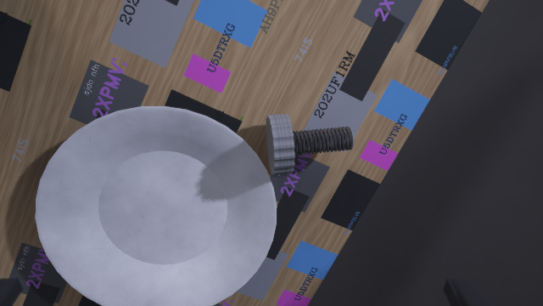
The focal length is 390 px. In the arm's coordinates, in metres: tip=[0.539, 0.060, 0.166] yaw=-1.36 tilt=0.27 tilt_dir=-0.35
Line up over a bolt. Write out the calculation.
Bolt: pixel (303, 142)
Where the gripper would land: (218, 106)
Offset right in the image ≈ 0.064 m
Offset up in the image ≈ -0.024 m
Image right, in the arm's axes = (cos(yaw), sin(yaw)) = (cos(-1.36), sin(-1.36)) = (0.209, -0.978)
Image up, in the arm's axes = (-sin(yaw), cos(yaw)) = (0.978, 0.209)
Move = offset right · image right + offset up · image up = 0.064 · (0.209, -0.978) + (-0.024) · (0.978, 0.209) = (-0.010, -0.068) m
Target = tip + move = (0.539, 0.060) + (-0.010, -0.068) = (0.529, -0.008) m
Length of the move = √((-0.010)² + (-0.068)²) = 0.069 m
Already lined up (within 0.02 m)? 0.069 ≥ 0.02, so no
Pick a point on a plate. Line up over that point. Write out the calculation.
Plate: pixel (155, 209)
Where the gripper would land: (218, 106)
Offset right in the image ≈ -0.057 m
Offset up in the image ≈ -0.086 m
Image right, in the arm's axes = (cos(yaw), sin(yaw)) = (cos(-1.36), sin(-1.36)) = (0.209, -0.978)
Image up, in the arm's axes = (-sin(yaw), cos(yaw)) = (0.978, 0.209)
Move = offset right · image right + offset up · image up = -0.057 · (0.209, -0.978) + (-0.086) · (0.978, 0.209) = (-0.096, 0.038) m
Target = tip + move = (0.539, 0.060) + (-0.096, 0.038) = (0.443, 0.098) m
Length of the move = √((-0.096)² + 0.038²) = 0.103 m
Already lined up (within 0.02 m)? 0.103 ≥ 0.02, so no
